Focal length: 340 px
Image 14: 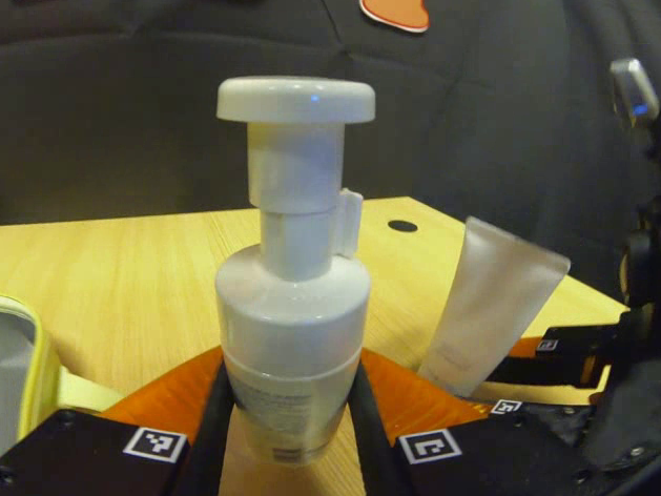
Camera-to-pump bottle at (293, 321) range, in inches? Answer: 3
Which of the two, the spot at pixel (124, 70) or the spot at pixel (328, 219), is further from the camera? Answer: spot at pixel (124, 70)
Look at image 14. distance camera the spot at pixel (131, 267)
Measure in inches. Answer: 16
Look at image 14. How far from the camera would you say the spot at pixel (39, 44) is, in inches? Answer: 10
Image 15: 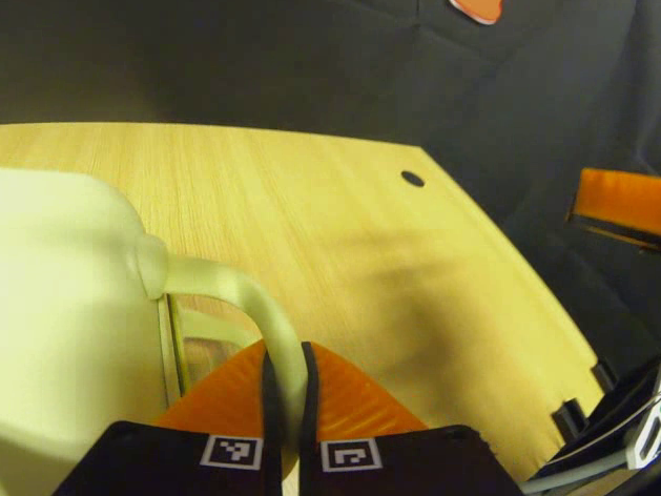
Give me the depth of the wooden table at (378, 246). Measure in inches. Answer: 20
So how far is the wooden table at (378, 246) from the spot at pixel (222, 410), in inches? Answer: 17
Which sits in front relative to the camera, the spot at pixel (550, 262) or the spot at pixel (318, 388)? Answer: spot at pixel (318, 388)
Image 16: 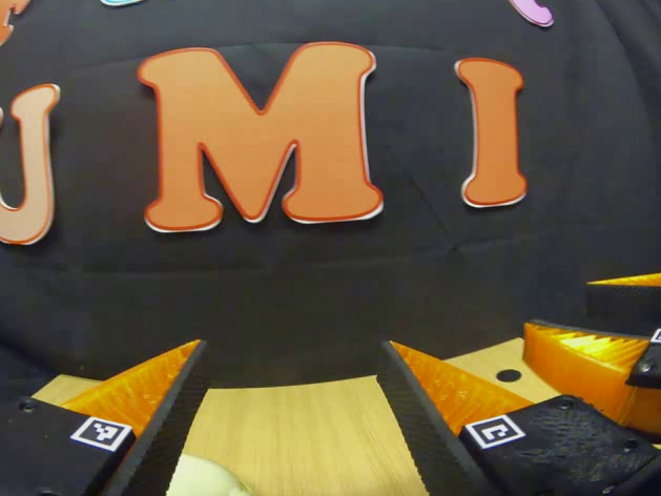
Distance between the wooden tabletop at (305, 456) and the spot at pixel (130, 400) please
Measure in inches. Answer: 23
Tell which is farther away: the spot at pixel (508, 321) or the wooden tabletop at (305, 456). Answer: spot at pixel (508, 321)
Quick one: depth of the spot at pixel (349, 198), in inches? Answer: 21
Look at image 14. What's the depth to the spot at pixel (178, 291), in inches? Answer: 15
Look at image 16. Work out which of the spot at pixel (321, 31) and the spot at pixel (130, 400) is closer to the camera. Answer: spot at pixel (130, 400)
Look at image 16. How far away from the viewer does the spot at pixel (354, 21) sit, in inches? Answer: 17
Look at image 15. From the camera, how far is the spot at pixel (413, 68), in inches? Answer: 22
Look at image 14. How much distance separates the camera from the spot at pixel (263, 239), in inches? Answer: 4
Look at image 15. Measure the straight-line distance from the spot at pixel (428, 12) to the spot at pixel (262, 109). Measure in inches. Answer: 14
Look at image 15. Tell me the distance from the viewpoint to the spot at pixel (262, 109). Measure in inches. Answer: 21
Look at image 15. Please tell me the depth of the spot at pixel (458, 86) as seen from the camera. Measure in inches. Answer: 25
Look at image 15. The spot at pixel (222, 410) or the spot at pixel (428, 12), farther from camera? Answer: spot at pixel (428, 12)
